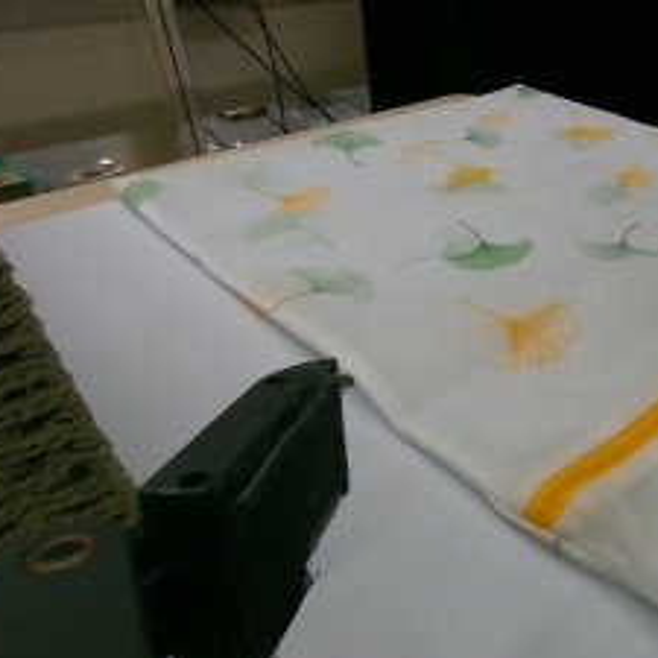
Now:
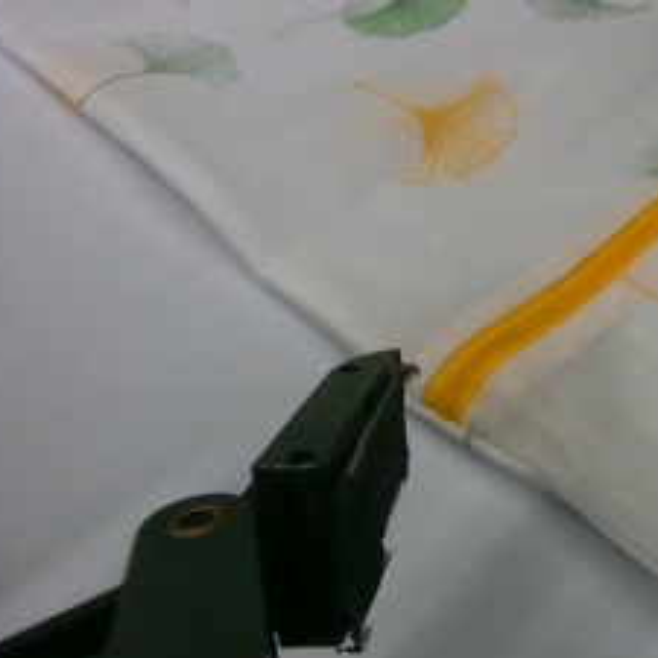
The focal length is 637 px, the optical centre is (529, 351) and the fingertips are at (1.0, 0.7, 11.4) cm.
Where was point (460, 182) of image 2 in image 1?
[538, 369]
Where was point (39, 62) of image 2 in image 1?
[240, 286]
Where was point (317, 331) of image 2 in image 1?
[444, 470]
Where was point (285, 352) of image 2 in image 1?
[420, 484]
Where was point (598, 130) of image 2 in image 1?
[635, 335]
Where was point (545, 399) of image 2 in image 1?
[612, 515]
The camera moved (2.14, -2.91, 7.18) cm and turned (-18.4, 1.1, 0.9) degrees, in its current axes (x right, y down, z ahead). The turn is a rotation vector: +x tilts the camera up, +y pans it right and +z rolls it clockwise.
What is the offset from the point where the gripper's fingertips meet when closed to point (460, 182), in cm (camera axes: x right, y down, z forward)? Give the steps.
In image 1: (538, 369)
Lens distortion: small
With the camera's turn undone = (538, 369) rotated by (18.4, -1.1, -0.9) degrees = (524, 159)
Disparity in x = 524 - 460 = 64 px
Pixels from centre = 524 - 529 = -5 px
Depth = (focal length · move right - pixels from centre · move ahead) / disparity = (637 · 2.14 - (-5) · 7.18) / 64 = (1363.18 - (-35.9)) / 64 = 1399.08 / 64 = 21.9 cm
Right of the camera = (x - centre x) · depth / focal length = (460 - 529) · 21.9 / 637 = -2.4 cm
Down from the camera = (y - centre y) · depth / focal length = (182 - 351) · 21.9 / 637 = -5.8 cm
From the fingertips = (right, down, depth) - fingertips = (-2.4, -5.8, 21.9) - (1.0, 0.7, 11.4) = (-3.4, -6.5, 10.5) cm
Between the fingers? no
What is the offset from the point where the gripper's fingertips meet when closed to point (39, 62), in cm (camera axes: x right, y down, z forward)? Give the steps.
In image 1: (240, 286)
Lens distortion: small
With the camera's turn undone = (240, 286) rotated by (18.4, -1.1, -0.9) degrees = (195, 68)
Disparity in x = 195 - 39 = 156 px
Pixels from centre = 195 - 529 = -334 px
Depth = (focal length · move right - pixels from centre · move ahead) / disparity = (637 · 2.14 - (-334) · 7.18) / 156 = (1363.18 - (-2398.12)) / 156 = 3761.3 / 156 = 24.1 cm
Right of the camera ≈ -18.8 cm
Down from the camera ≈ -11.1 cm
From the fingertips = (right, down, depth) - fingertips = (-18.8, -11.1, 24.1) - (1.0, 0.7, 11.4) = (-19.8, -11.8, 12.7) cm
Between the fingers? no
